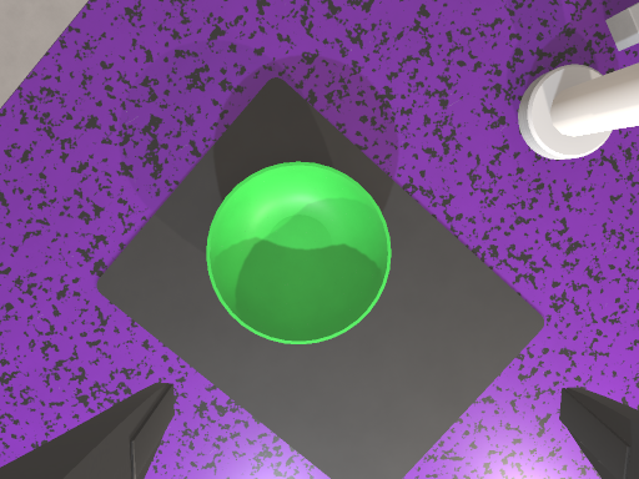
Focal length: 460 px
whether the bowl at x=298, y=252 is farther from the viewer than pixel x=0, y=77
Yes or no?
No.
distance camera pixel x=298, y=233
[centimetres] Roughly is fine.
46
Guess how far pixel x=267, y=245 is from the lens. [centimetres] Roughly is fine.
46
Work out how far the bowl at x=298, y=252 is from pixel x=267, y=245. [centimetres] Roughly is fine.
3
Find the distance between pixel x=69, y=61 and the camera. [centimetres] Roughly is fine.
44
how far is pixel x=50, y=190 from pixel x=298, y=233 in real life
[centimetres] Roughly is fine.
25
